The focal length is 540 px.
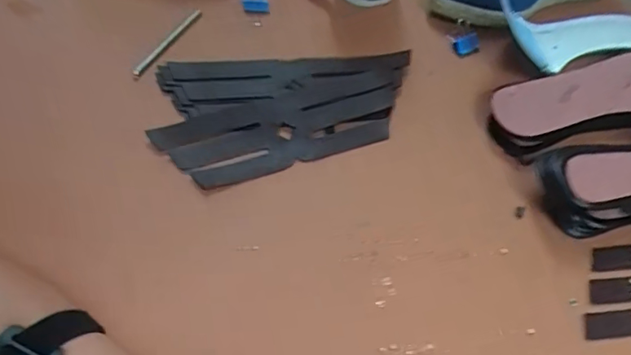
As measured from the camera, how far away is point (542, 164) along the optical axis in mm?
424

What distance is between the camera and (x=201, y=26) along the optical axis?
525 mm

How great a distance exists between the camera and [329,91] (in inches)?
18.67

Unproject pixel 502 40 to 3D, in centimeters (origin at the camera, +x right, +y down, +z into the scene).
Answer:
(18.0, -13.2, 51.7)

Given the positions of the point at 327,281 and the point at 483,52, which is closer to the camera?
the point at 327,281

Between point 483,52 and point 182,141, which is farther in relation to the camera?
point 483,52

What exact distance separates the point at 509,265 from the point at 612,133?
0.519 ft

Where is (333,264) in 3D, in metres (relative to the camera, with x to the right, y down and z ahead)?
(0.013, 0.065, 0.399)

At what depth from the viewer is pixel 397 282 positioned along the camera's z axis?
0.39 m

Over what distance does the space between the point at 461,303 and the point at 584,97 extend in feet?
0.71

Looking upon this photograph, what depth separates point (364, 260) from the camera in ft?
1.32

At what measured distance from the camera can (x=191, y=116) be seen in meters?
0.46

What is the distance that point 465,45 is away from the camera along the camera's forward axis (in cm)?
51.6

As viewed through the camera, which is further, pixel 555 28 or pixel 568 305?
pixel 555 28

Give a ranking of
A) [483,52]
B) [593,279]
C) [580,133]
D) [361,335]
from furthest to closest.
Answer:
[483,52]
[580,133]
[593,279]
[361,335]

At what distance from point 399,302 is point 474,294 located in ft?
0.18

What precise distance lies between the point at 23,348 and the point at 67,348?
22 mm

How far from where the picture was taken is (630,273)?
408 mm

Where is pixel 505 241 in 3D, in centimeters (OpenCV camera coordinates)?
(14.6, 4.9, 41.4)

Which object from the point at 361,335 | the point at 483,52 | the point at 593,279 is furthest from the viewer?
the point at 483,52

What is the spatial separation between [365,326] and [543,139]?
22.4cm

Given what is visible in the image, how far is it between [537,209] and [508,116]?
8.3cm

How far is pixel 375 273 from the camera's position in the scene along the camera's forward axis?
0.39 m
